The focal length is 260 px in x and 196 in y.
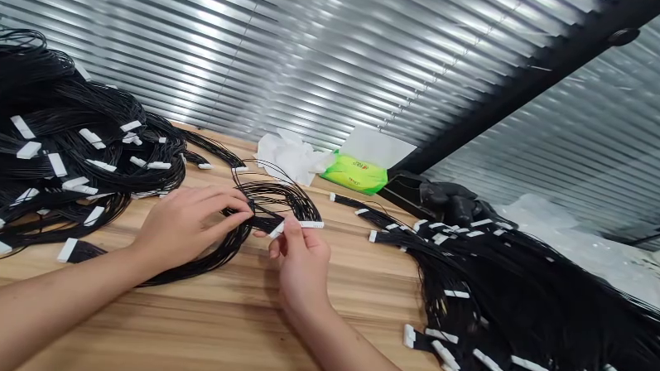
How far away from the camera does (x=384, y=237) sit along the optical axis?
0.505 m

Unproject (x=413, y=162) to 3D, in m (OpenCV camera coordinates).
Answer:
(0.197, -0.078, 0.777)

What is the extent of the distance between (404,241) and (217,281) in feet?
1.128

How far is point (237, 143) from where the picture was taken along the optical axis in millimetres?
521

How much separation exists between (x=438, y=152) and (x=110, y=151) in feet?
2.330

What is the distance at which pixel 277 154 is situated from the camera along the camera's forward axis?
513 mm

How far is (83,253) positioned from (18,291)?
7.1cm

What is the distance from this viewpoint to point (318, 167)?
1.904ft

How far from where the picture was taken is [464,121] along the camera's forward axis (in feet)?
2.365

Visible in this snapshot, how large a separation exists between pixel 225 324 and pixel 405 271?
12.53 inches

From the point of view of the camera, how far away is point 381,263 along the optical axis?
462 millimetres

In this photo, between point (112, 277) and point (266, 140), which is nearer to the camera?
point (112, 277)

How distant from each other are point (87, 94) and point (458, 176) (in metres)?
0.933

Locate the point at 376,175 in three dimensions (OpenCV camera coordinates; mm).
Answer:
(90, -29, 627)

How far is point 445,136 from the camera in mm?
743

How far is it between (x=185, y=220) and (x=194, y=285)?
103 millimetres

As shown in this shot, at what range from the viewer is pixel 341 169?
1.945 feet

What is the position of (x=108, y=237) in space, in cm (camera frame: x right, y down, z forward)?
(-23.3, 7.6, 22.2)

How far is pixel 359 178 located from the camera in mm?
612
